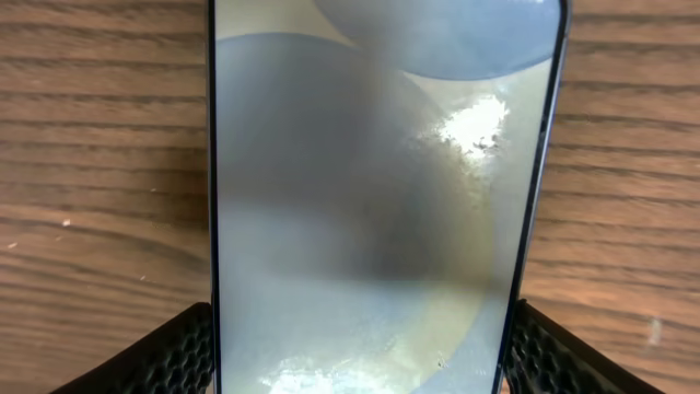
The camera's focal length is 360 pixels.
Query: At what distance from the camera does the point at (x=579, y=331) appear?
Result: 12.1 cm
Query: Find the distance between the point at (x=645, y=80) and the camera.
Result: 9.0 cm
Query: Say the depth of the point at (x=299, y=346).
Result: 9.0 cm
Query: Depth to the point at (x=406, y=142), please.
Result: 8.0 cm
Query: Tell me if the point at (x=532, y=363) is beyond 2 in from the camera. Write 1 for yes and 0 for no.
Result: 1
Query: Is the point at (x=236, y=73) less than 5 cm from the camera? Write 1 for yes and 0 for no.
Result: 0
